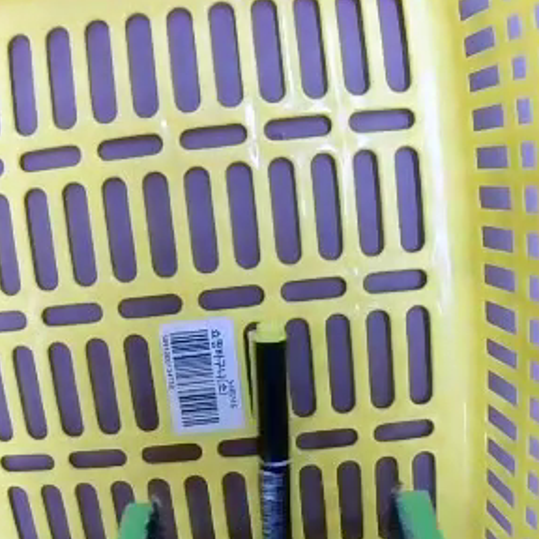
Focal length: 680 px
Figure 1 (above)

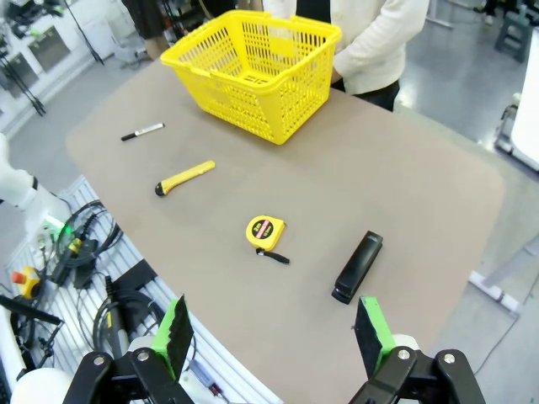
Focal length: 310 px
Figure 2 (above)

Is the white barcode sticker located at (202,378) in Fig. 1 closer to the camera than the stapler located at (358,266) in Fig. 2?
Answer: Yes.
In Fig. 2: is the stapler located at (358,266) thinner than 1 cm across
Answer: No.
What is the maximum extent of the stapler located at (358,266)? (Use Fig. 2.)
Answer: Approximately 11.9 cm.
